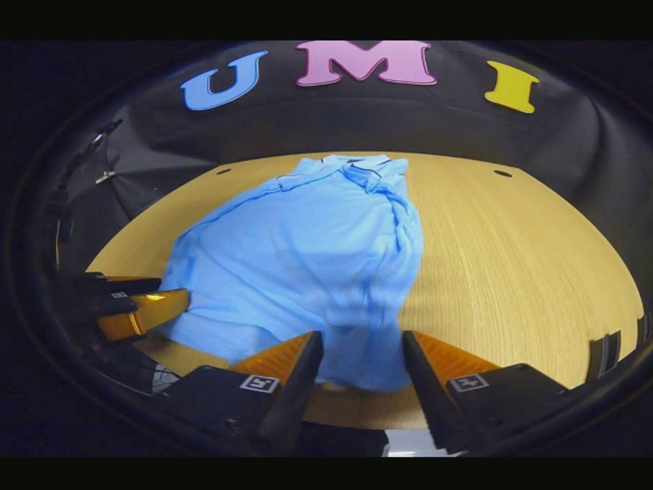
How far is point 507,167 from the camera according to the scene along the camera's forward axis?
18.16 inches

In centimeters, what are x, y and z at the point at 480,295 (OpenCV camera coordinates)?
(15.5, 5.6, 15.9)

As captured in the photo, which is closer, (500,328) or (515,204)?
(500,328)

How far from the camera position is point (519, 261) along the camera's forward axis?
0.174 meters

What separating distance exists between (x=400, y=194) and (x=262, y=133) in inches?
23.55

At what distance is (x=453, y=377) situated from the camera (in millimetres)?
62

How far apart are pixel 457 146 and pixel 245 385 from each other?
776 mm

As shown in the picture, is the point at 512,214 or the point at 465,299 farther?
the point at 512,214

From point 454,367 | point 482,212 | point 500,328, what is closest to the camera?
point 454,367

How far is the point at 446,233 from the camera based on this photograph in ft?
0.788

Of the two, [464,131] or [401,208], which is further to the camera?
[464,131]

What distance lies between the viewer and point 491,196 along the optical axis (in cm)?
30.7

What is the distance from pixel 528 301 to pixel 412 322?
0.487 feet

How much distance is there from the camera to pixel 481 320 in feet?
0.455

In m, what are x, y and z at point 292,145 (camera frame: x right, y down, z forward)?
(-0.139, -0.411, 0.658)

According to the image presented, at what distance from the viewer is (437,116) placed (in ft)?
1.393

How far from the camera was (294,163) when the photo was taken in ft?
1.854

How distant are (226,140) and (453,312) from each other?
35.80 inches

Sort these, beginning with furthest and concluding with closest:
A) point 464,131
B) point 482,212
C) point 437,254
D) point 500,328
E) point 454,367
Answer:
1. point 464,131
2. point 482,212
3. point 437,254
4. point 500,328
5. point 454,367

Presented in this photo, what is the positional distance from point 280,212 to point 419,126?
52.5 cm

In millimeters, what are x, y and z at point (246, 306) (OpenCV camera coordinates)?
(-91, 73, 204)

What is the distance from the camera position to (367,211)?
306 millimetres

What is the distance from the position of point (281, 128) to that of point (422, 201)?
576 mm
